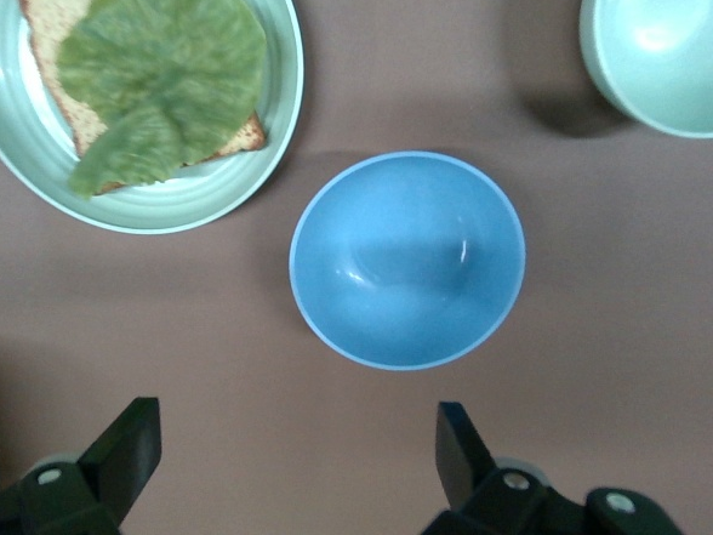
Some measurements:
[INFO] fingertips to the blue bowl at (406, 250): 7.1 in.
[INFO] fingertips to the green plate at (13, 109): 10.4 in.
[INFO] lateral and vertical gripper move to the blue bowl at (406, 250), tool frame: 2.5 in right, 1.9 in up.
